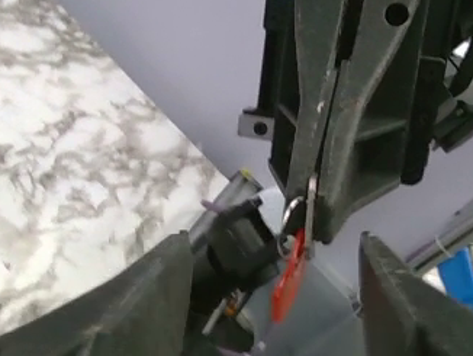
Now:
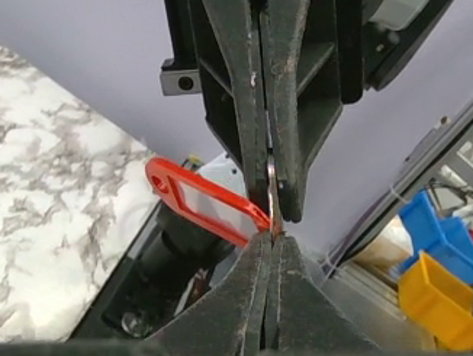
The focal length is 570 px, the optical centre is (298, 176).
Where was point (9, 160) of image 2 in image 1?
[73, 147]
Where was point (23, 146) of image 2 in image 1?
[89, 135]
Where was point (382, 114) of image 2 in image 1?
[441, 163]
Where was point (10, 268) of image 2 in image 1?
[58, 256]
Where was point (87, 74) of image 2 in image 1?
[159, 73]
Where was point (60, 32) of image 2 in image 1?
[141, 28]
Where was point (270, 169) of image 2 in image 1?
moved
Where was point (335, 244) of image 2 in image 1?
hidden
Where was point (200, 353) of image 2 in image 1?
on the gripper
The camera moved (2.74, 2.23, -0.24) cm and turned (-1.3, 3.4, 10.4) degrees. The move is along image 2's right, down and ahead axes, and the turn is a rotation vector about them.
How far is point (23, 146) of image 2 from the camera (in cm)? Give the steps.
Match in image 1: (89, 135)
Lens distortion: small
Corrected for the turn = (89, 135) rotated by (1.3, -3.4, -10.4) degrees = (44, 163)
Shift in x = 44 - 23 = 21 px
Pixels from centre = 44 - 298 = -254 px
Depth = (focal length × move right - pixels from centre × move ahead) / shift = (570 × 2.74 - (-254) × (-0.24)) / 21 = (1561.8 - 60.96) / 21 = 1500.84 / 21 = 71.5 cm
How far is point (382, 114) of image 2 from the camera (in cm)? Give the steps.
Match in image 1: (441, 163)
Lens distortion: small
Corrected for the turn = (441, 163) rotated by (1.3, -3.4, -10.4) degrees = (400, 128)
Shift in x = 400 - 382 = 18 px
Pixels from centre = 400 - 298 = 102 px
Depth = (focal length × move right - pixels from centre × move ahead) / shift = (570 × 2.74 - 102 × (-0.24)) / 18 = (1561.8 - (-24.48)) / 18 = 1586.28 / 18 = 88.1 cm
